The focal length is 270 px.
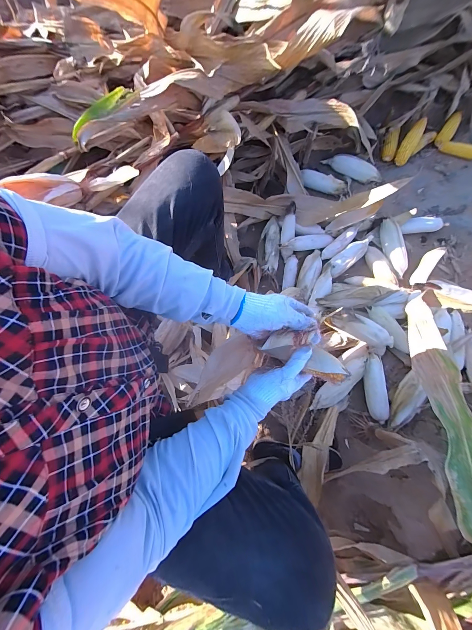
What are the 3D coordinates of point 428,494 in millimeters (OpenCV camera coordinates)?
(465, 431, 649)

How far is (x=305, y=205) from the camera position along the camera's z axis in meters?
0.953

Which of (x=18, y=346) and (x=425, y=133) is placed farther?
(x=425, y=133)

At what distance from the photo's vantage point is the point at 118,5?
487 millimetres

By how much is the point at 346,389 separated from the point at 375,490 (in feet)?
0.849

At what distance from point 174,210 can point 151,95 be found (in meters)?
0.366

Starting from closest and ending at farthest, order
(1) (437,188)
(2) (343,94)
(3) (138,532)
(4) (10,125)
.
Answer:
1. (3) (138,532)
2. (4) (10,125)
3. (2) (343,94)
4. (1) (437,188)

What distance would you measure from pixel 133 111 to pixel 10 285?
0.653 metres

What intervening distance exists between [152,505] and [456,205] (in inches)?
52.73

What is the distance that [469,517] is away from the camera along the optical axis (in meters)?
0.572

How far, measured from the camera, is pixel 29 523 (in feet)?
0.621

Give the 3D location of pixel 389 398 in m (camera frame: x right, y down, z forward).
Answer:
(0.471, 0.254, 0.817)

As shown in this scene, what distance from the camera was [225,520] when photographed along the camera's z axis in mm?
344

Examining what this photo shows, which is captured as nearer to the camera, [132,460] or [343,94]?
[132,460]

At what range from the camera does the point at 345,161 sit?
1031mm

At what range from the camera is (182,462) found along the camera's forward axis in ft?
1.181

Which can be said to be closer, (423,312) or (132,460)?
(132,460)

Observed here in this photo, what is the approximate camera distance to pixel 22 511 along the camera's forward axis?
0.185 meters

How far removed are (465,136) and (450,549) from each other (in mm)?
1464

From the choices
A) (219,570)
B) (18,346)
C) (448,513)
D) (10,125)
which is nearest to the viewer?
(18,346)

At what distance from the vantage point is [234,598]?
0.310 metres

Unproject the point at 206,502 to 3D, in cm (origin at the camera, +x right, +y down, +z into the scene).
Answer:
(-3.9, 24.5, 35.6)

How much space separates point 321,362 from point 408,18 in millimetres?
1255
